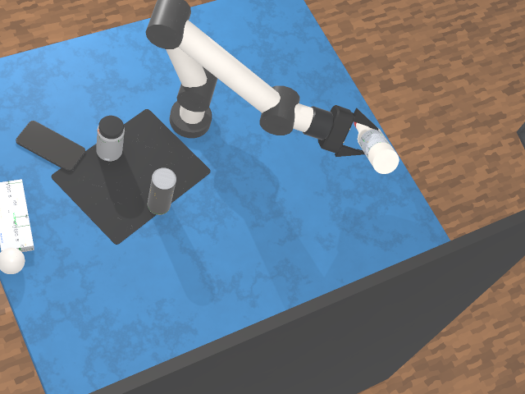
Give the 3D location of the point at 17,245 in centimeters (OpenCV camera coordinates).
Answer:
(-52.7, 10.3, 191.0)

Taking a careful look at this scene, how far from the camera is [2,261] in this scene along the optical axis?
186.1cm

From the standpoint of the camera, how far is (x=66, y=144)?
2.065 m

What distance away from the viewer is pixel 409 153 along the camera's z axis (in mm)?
3164

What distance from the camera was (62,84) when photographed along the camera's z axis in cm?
214.9

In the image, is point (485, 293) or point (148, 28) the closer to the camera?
point (148, 28)

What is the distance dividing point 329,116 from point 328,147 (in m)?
0.072

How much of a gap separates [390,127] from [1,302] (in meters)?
1.470

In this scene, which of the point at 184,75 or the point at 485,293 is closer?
the point at 184,75

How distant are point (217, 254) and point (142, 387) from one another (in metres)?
0.699

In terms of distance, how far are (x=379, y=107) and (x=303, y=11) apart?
2.971ft

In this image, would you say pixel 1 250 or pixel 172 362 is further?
pixel 1 250

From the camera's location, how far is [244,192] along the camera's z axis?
210.7 centimetres

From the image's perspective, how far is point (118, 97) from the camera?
2.162 meters

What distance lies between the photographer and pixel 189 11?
1.870 m

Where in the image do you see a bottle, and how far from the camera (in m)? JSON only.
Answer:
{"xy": [376, 148], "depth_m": 1.979}

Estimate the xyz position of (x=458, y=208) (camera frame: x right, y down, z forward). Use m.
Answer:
(0.682, 0.039, 3.096)

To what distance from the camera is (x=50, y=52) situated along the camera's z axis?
2184mm

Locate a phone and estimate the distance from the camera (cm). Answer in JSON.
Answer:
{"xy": [50, 145], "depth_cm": 205.5}
